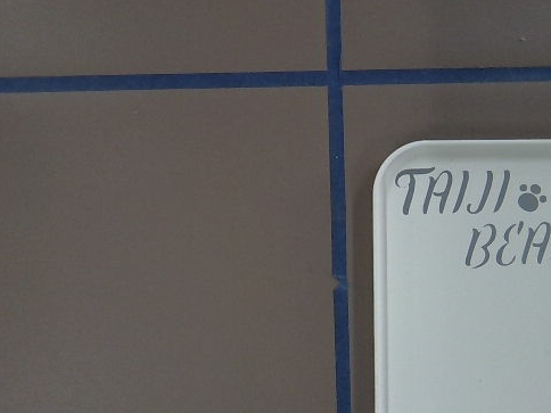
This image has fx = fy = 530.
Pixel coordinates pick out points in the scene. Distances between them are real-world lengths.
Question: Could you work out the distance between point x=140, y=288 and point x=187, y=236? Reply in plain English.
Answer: Best guess: 47 mm.

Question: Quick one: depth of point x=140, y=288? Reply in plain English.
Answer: I'd say 354 mm.

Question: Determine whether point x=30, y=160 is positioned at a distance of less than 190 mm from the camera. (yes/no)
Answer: No

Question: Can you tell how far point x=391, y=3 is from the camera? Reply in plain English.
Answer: It's 352 mm away.

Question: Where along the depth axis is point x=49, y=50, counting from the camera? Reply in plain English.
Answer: Looks like 349 mm.

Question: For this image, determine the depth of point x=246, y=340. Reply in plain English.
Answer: I'd estimate 355 mm.

